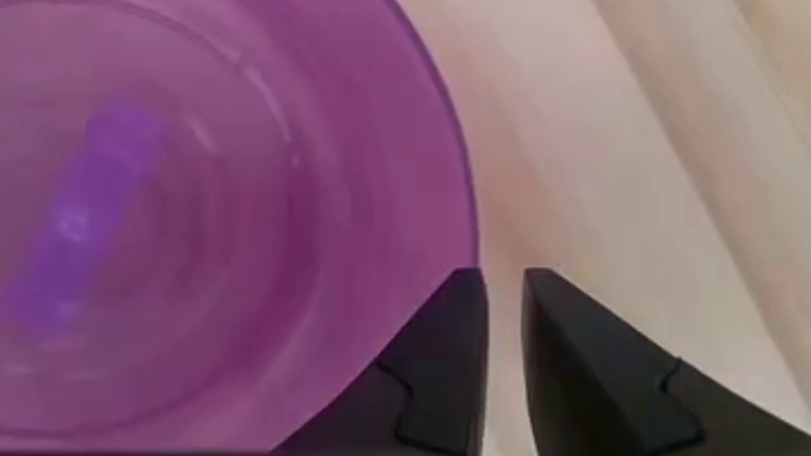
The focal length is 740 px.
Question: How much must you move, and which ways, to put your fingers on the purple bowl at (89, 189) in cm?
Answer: About 8.1 centimetres to the left, 0.1 centimetres up and 3.9 centimetres forward.

